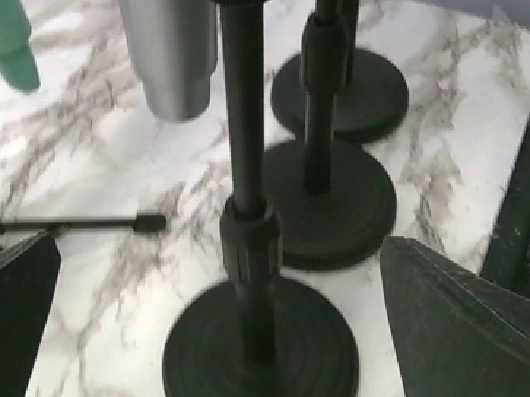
How far is the clip stand @ column 260, row 371 in front of your fingers, counting only the direction they point? (in millimeters) Leave out the unit.
Answer: 39
Would you say the clip stand @ column 260, row 371 is left or right of the gripper?
Answer: right
